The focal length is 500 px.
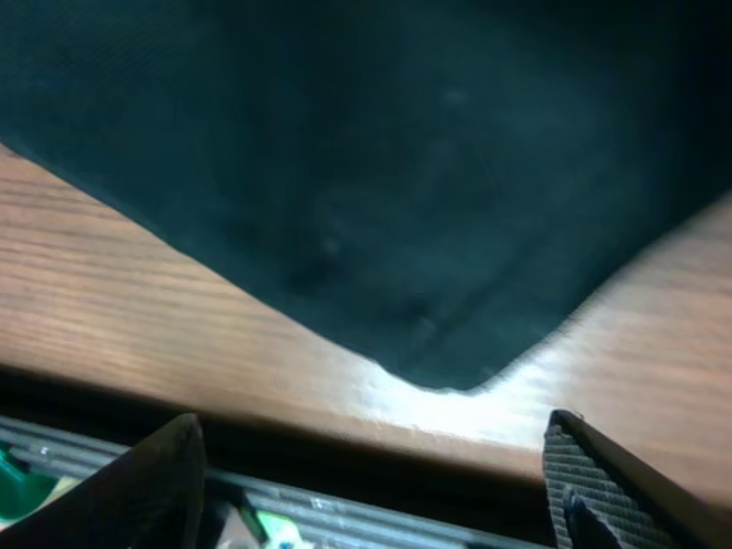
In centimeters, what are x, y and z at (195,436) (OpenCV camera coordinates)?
(-3.1, 3.0, 9.1)

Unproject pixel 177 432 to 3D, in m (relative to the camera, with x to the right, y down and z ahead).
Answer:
(-0.032, 0.027, 0.084)

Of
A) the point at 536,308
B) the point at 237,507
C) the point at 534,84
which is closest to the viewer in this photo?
the point at 534,84

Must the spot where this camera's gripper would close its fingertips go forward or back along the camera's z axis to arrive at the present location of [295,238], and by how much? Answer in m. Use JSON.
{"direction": "forward", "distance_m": 0.020}

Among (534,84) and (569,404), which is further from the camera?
(569,404)

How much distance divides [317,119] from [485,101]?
0.101ft

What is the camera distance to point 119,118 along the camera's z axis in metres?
0.104

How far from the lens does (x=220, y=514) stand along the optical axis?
19.2 cm

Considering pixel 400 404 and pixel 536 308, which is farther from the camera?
pixel 400 404

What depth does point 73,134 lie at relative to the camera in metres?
0.111

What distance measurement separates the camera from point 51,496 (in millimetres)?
247

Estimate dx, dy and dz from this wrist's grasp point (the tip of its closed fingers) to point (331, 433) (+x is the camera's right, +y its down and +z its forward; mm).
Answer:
(-13, 22, 80)

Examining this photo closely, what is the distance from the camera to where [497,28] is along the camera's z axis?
7.4cm

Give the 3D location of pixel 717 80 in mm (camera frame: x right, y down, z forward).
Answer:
(51, -28, 71)

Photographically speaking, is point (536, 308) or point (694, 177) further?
point (536, 308)

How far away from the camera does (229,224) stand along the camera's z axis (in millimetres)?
118

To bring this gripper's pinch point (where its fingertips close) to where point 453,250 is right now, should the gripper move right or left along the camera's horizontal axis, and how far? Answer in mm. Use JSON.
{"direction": "right", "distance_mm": 18}

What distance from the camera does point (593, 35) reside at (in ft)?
0.233

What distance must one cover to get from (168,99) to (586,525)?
10.9cm

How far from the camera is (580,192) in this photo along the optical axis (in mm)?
88

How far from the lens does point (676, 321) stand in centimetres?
10.2

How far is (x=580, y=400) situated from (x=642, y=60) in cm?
8.6

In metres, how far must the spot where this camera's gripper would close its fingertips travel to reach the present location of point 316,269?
0.046

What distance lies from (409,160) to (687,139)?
0.150 ft

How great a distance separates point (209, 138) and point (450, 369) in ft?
0.270

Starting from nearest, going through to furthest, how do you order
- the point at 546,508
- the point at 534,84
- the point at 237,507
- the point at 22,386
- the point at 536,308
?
the point at 534,84
the point at 536,308
the point at 546,508
the point at 237,507
the point at 22,386

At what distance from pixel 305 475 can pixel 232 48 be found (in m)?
0.150
